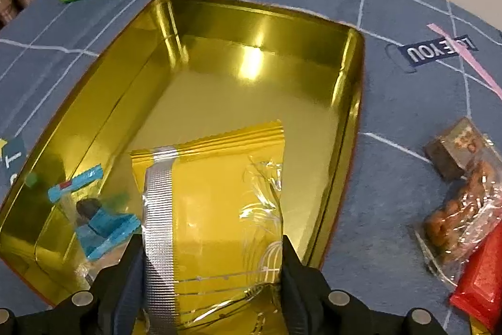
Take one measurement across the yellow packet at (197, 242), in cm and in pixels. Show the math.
True span ≈ 5.1 cm
Opposite edges: (144, 244), (281, 241)
Span in the image = √((281 − 144)² + (244 − 241)²) = 137 px
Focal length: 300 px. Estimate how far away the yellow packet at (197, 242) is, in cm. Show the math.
Distance = focal length × true span / span in the image = 300 × 5.1 / 137 = 11.2 cm
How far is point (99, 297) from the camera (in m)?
0.077
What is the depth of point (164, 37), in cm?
25.0
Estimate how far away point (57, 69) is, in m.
0.269
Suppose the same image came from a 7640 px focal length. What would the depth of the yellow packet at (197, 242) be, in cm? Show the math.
Distance = focal length × true span / span in the image = 7640 × 5.1 / 137 = 284.4 cm
